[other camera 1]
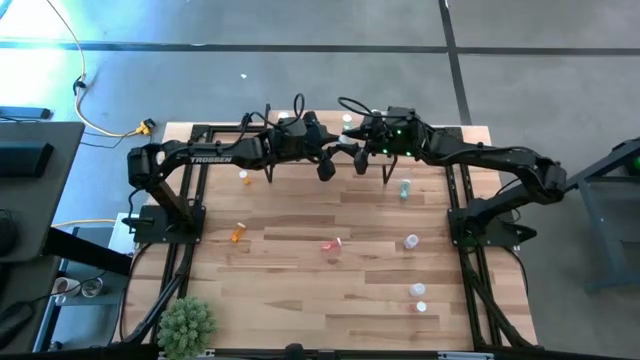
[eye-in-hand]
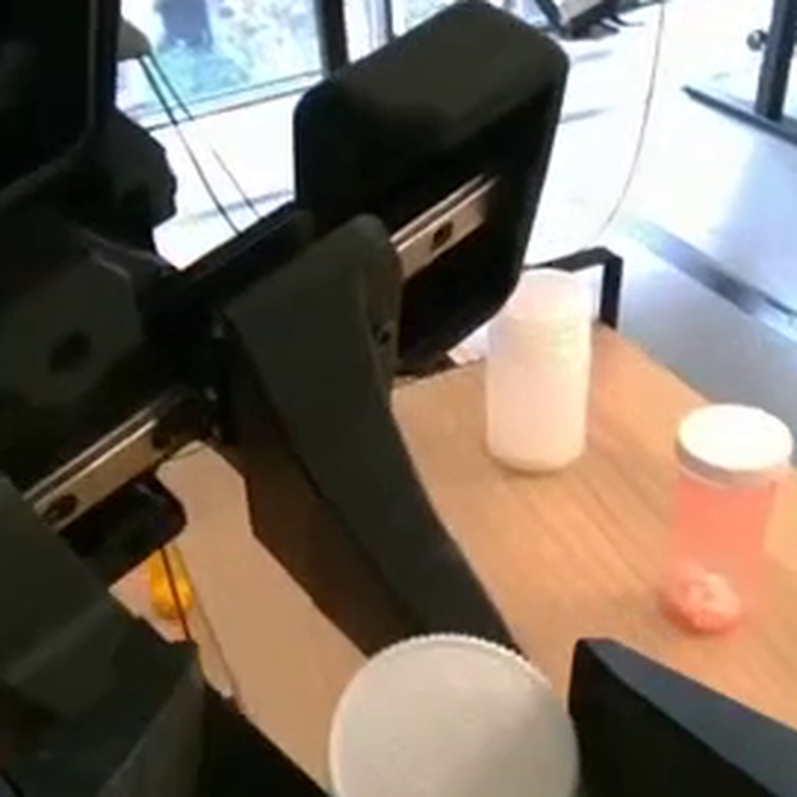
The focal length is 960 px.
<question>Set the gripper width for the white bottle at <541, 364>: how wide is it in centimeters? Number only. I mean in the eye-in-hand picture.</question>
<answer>3</answer>
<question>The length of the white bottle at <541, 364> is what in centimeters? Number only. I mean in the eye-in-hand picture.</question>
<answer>7</answer>
